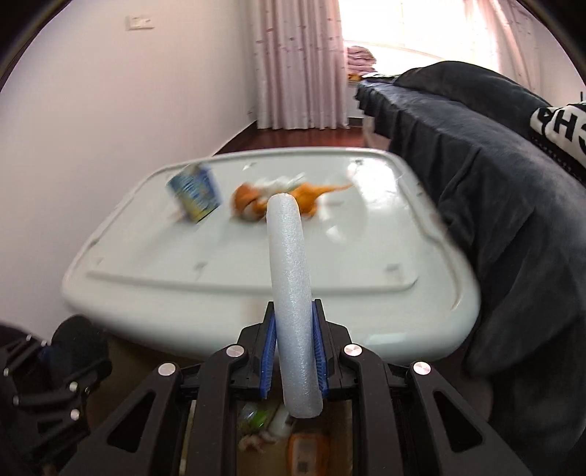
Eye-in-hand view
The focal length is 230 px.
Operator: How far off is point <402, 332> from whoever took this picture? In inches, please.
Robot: That's 6.9 in.
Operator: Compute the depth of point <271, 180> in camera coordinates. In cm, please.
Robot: Roughly 40.0 cm.
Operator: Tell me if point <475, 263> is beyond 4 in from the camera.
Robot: yes
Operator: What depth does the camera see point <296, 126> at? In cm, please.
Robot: Point <296, 126> sits about 180.6 cm away.
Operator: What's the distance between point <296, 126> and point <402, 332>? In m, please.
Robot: 2.044 m or so.
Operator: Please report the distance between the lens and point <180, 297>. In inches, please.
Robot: Roughly 8.9 in from the viewpoint.
